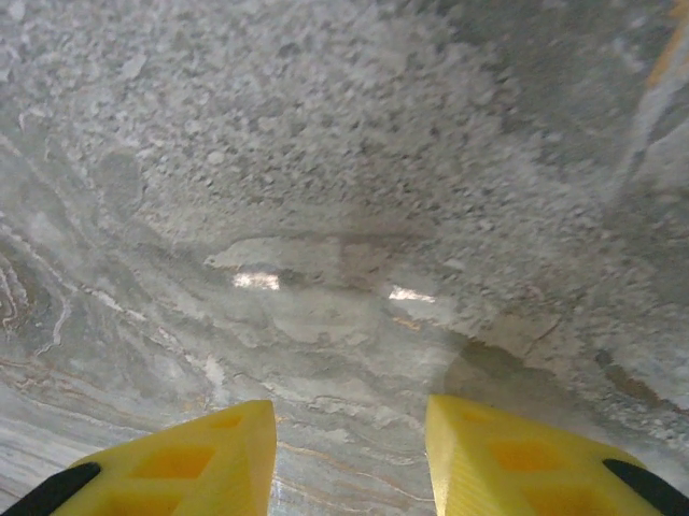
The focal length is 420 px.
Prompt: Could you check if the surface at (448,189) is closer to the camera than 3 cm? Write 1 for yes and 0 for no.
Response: 0

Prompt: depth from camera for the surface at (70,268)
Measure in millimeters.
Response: The surface at (70,268) sits about 102 mm away.

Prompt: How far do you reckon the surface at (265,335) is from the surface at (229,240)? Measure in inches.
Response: Best guess: 1.0 in.

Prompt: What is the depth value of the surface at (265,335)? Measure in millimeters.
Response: 97 mm or so.

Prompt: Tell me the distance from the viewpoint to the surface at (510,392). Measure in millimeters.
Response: I'd estimate 88 mm.

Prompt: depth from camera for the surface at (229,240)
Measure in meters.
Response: It's roughly 0.087 m from the lens.

